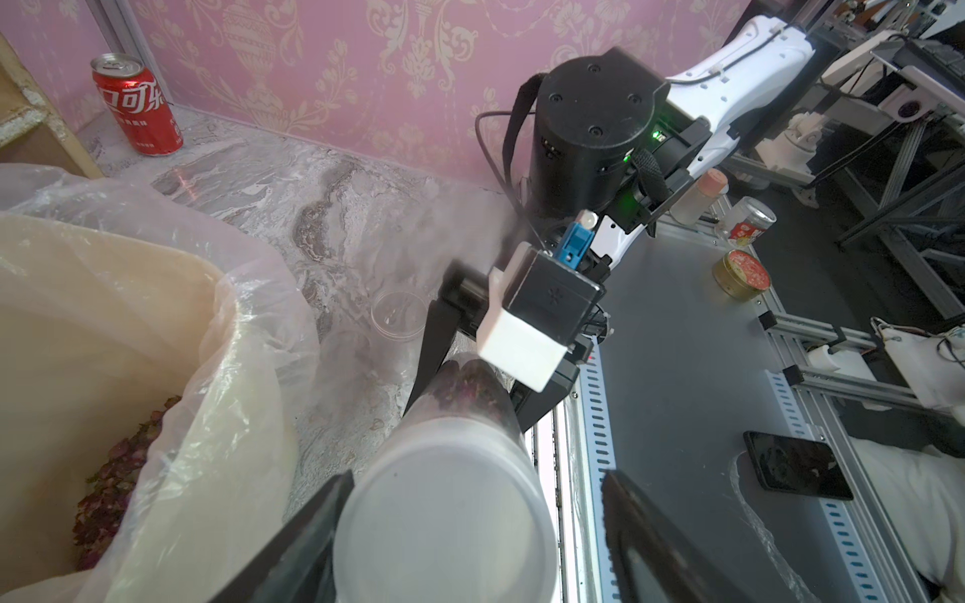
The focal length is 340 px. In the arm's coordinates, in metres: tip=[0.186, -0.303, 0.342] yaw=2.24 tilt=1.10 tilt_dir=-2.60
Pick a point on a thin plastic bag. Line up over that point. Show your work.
Thin plastic bag: at (152, 306)
Where the gripper would land: (403, 534)
Offset right in the image ≈ -0.173 m
Offset up in the image ≈ 0.097 m
Image right, in the arm's axes = (cos(yaw), sin(yaw)) = (cos(2.24), sin(2.24)) = (-0.620, 0.784)
Image up, in the arm's axes = (-sin(yaw), cos(yaw)) = (-0.784, -0.620)
Move = offset right * image right + offset up * image up = -0.173 * (-0.620, 0.784) + 0.097 * (-0.784, -0.620) = (0.031, -0.196) m
Target = tip + move = (0.186, -0.303) + (0.031, -0.196) = (0.217, -0.499) m
Length of the move = sqrt(0.031^2 + (-0.196)^2) = 0.198 m
Lined up to begin with (within 0.02 m)? 0.198 >= 0.02, so no
